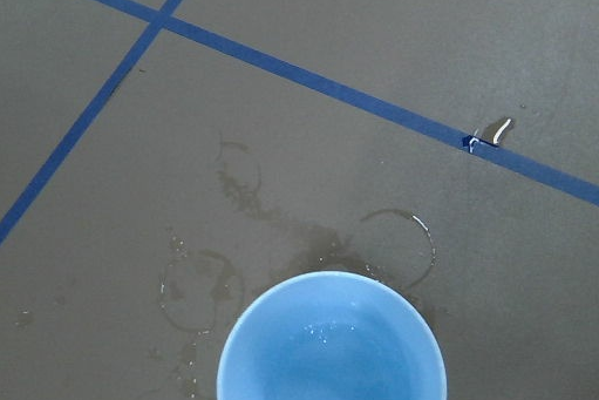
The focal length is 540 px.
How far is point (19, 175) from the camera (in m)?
0.331
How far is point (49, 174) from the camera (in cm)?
32.7
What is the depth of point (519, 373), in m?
0.251
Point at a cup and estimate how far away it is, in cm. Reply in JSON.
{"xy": [333, 375], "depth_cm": 25.5}
